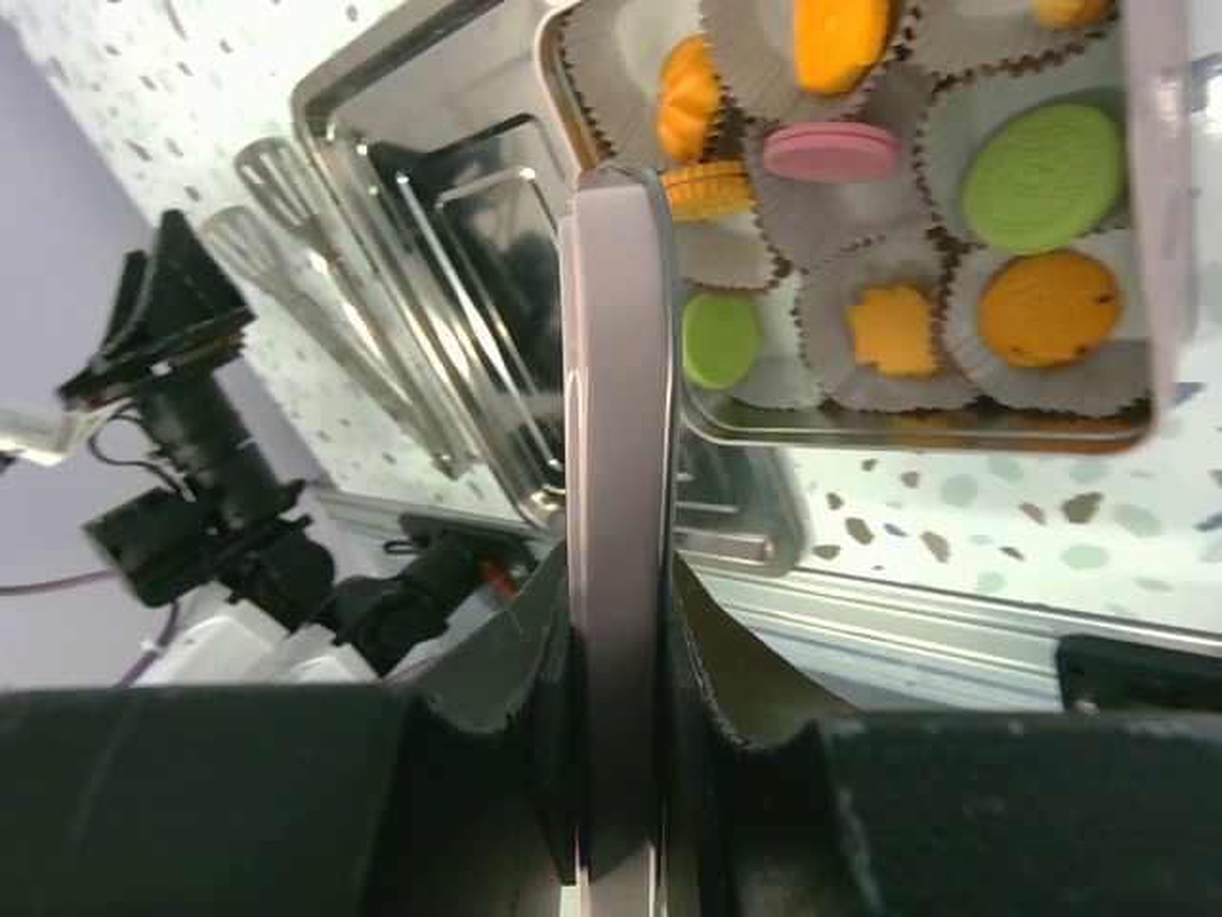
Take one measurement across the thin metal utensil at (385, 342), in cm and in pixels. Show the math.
True size: about 26.7 cm
Edges: (253, 144), (466, 463)
Size in pixels = sqrt((466 - 253)^2 + (463 - 144)^2) = 384 px
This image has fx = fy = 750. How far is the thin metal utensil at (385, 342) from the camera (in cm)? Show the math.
Depth = focal length * true size / size in pixels = 750 * 26.7 / 384 = 52.1 cm
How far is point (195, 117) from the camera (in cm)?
54.0
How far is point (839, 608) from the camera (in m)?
0.45
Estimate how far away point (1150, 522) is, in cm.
29.7
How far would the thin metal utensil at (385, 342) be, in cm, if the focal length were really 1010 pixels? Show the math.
Depth = focal length * true size / size in pixels = 1010 * 26.7 / 384 = 70.2 cm
